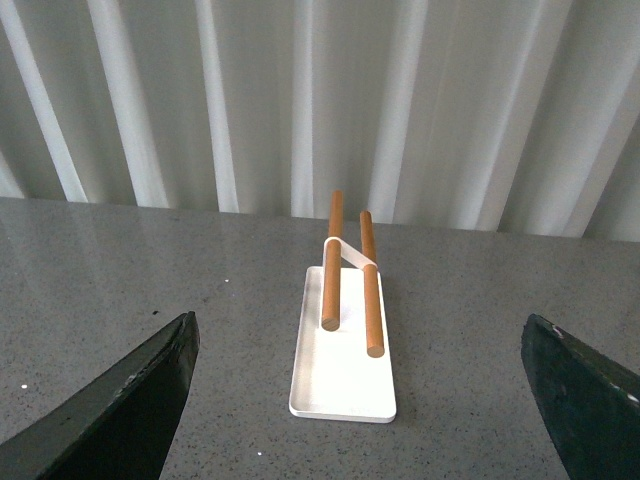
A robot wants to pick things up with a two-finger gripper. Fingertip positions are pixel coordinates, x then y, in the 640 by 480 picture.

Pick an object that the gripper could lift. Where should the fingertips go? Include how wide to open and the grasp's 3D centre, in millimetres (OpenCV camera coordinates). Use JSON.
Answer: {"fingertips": [[314, 268], [388, 280]], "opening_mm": 76, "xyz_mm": [32, 29, 409]}

